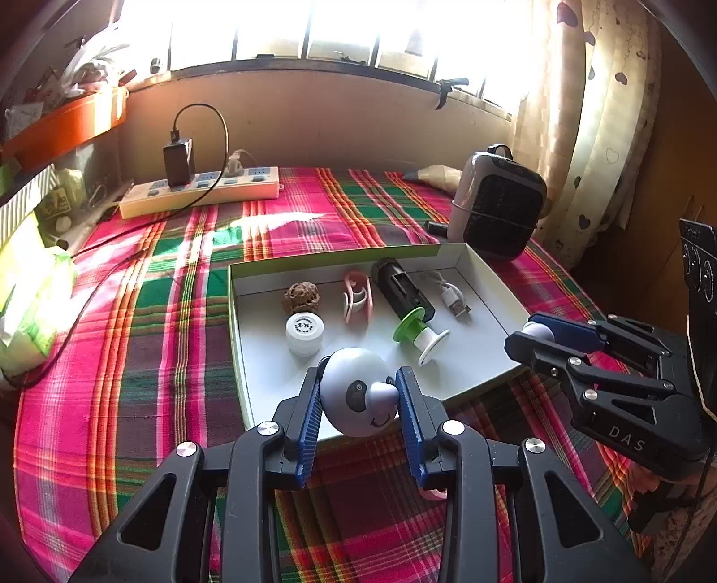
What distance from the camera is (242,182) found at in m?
0.337

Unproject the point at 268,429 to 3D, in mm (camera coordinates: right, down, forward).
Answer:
(-28, 39, 77)

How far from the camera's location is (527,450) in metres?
0.062

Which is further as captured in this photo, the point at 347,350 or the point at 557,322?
the point at 557,322

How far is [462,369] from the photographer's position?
210 millimetres

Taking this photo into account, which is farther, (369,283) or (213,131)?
(213,131)

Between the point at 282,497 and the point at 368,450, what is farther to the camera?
the point at 368,450

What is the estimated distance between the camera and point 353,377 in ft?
0.357

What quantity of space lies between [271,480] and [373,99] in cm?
61.2

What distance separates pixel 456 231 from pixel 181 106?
0.548 meters

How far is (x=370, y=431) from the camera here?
0.358 ft

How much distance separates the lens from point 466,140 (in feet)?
1.816

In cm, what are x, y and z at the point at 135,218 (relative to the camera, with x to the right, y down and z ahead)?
(-32.7, -12.7, 29.2)

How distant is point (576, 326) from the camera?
0.459ft

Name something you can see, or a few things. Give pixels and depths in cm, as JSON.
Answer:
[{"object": "green-and-white spool", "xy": [419, 334], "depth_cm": 19.8}, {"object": "panda-face ball", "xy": [356, 396], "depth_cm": 10.6}, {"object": "white cap", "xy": [304, 333], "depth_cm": 18.6}]

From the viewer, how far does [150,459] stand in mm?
118

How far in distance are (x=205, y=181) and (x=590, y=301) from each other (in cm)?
63.1

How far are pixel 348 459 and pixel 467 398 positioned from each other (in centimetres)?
9.3
